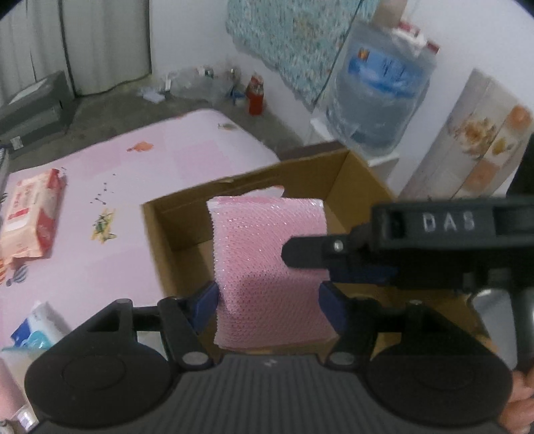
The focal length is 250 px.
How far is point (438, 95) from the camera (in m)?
0.55
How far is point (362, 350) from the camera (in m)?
0.06
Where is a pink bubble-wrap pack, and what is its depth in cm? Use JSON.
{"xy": [269, 302], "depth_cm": 15.1}
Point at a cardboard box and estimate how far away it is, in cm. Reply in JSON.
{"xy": [336, 177], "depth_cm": 37.5}
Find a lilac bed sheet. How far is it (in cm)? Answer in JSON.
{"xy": [91, 268], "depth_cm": 29.9}
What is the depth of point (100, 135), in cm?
119.1
